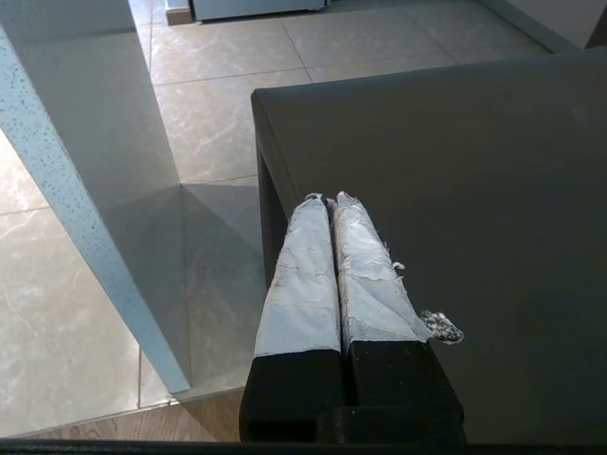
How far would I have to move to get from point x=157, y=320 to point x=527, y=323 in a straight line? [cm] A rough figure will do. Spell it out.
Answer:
fifty-one centimetres
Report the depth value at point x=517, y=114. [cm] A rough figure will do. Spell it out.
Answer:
forty centimetres
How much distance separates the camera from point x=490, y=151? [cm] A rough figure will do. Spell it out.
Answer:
thirty-seven centimetres
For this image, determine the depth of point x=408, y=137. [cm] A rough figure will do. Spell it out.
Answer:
thirty-eight centimetres
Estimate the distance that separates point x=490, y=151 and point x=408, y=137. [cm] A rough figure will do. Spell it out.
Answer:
seven centimetres
